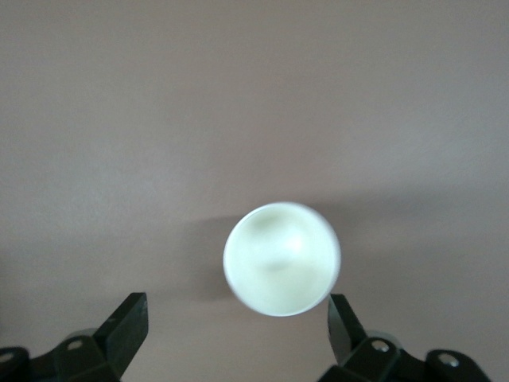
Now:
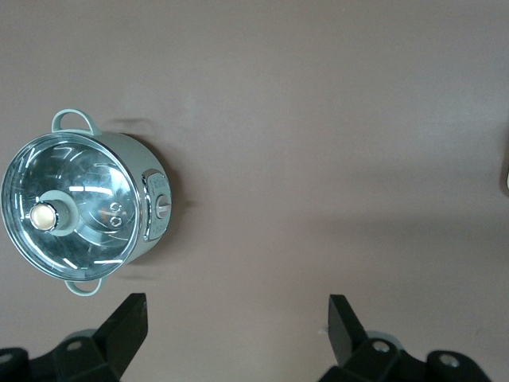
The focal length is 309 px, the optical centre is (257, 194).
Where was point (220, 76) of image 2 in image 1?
[19, 67]
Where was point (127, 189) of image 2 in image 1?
out of view
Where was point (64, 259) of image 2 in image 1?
out of view
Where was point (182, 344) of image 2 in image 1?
out of view
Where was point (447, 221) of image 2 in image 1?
[480, 290]
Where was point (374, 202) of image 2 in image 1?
[348, 274]
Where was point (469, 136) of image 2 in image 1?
[484, 135]
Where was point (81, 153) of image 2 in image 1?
out of view
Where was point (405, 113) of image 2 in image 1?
[373, 106]
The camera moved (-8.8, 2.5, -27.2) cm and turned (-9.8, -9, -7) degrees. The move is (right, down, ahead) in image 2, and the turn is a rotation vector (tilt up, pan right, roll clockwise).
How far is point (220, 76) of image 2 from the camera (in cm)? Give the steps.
Match in image 1: (19, 67)
Lens distortion: small
Without the rotation = (19, 67) rotated by (9.8, 9, 7) degrees = (90, -9)
Parallax in x = 90 - 220 = -130 px
Pixels from centre = 90 - 257 = -167 px
Depth = (focal length · move right - pixels from centre · move ahead) / parallax = (309 · (-8.8) - (-167) · (-27.2)) / (-130) = (-2719.2 - 4542.4) / (-130) = -7261.6 / (-130) = 55.9 cm
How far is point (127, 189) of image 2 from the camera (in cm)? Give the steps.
Match in image 1: out of view, so can't triangulate
Depth by eye ≈ 50.2 cm
